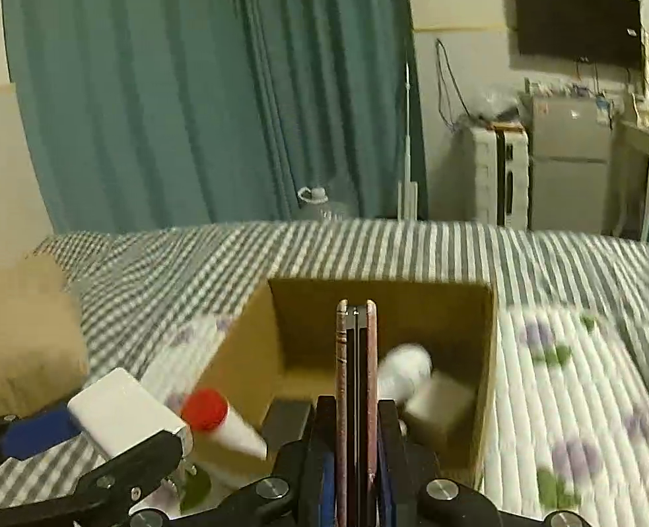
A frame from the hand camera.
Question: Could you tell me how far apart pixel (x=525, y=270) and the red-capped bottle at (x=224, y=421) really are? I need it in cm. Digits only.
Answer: 42.0

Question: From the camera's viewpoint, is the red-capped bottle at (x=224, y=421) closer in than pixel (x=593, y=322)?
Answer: Yes.

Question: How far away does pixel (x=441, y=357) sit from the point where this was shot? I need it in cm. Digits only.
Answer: 38.2

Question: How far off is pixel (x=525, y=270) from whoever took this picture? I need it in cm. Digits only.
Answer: 49.6

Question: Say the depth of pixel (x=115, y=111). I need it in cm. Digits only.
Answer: 121.4

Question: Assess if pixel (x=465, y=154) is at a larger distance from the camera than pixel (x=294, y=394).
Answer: Yes.

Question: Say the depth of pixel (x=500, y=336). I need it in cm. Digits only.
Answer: 40.7

